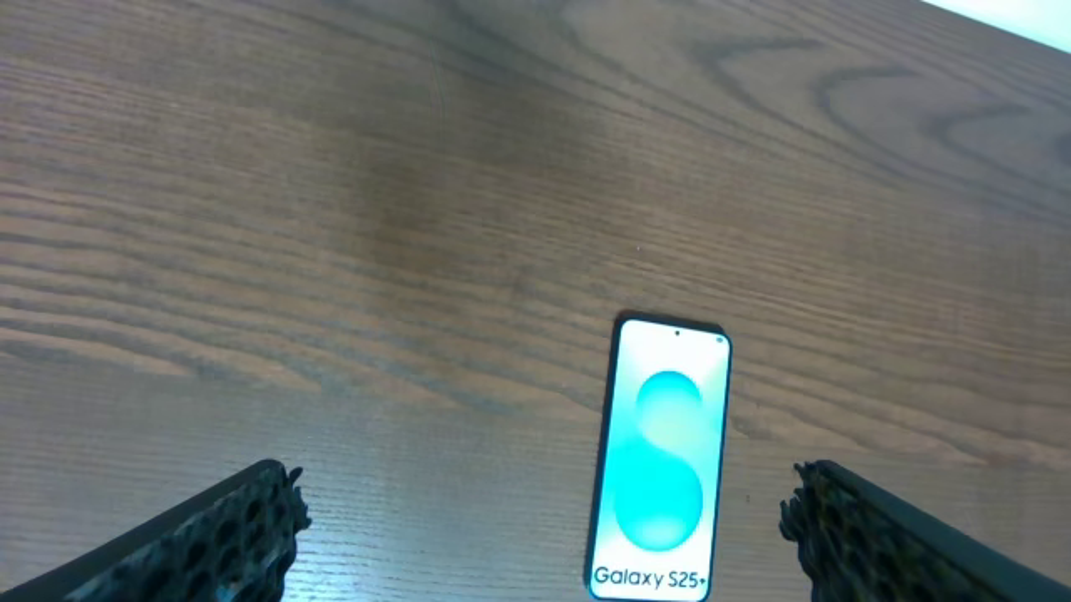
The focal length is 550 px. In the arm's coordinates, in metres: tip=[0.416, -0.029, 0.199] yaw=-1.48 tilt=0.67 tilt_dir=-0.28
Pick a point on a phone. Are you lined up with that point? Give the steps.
Phone: at (671, 353)
Where the gripper would land if lowered vertically: (432, 423)
Offset right in the picture ≈ 0.135 m
Offset up in the picture ≈ 0.040 m
Picture right, in the arm's axes = (cos(yaw), sin(yaw)) = (cos(-1.48), sin(-1.48)) = (0.091, -0.996)
Picture up, in the arm's axes = (-sin(yaw), cos(yaw)) = (0.996, 0.091)
Move = offset right × picture right + offset up × picture up = 0.135 × (0.091, -0.996) + 0.040 × (0.996, 0.091) = (0.052, -0.131) m
Target = tip + move = (0.416, -0.029) + (0.052, -0.131) = (0.468, -0.160) m
Length of the move = √(0.052² + (-0.131)²) = 0.141 m
Lined up (within 0.02 m)? 0.141 ≥ 0.02, so no
